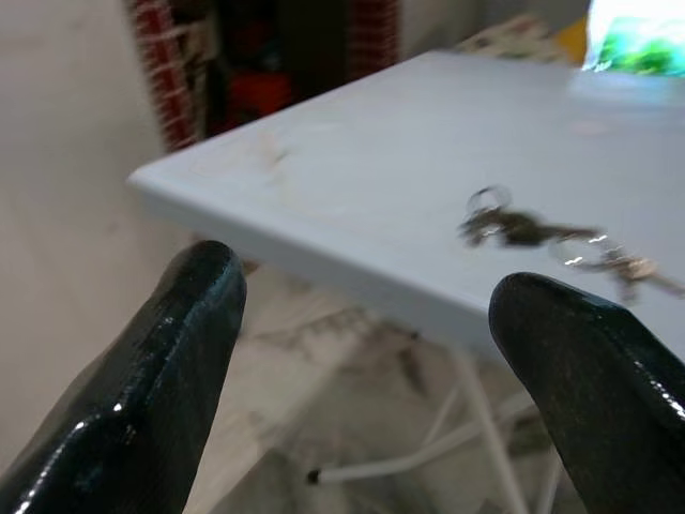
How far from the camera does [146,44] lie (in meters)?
0.822

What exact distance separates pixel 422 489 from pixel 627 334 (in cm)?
92.1

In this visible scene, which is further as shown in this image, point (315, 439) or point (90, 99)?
point (315, 439)

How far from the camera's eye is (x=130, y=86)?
0.834 metres

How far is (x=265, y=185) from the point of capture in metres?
0.416

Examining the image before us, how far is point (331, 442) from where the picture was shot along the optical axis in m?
0.951

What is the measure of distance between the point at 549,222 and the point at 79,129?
2.694ft

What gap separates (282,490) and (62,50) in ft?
3.024

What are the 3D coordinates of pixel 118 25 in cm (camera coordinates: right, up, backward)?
(-42.2, 42.6, -80.7)

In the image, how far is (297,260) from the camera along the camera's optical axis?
1.130 ft

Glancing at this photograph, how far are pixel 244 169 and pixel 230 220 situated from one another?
3.78 inches

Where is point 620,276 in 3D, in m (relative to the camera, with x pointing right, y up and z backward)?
(0.180, -0.014, -0.287)

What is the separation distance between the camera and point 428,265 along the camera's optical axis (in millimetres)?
304

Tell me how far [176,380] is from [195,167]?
43.2 centimetres

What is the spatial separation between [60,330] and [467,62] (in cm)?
98.2

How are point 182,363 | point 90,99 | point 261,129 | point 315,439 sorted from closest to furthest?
1. point 182,363
2. point 261,129
3. point 90,99
4. point 315,439

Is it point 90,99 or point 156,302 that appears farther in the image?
point 90,99

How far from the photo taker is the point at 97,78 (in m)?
0.804

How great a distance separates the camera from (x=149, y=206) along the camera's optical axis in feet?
1.441

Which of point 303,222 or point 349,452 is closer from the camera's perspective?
point 303,222

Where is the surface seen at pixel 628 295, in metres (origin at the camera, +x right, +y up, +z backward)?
(0.177, -0.025, -0.273)

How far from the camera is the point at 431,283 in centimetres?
28.7

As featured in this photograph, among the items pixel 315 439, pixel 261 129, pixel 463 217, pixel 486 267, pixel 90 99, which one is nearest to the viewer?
pixel 486 267
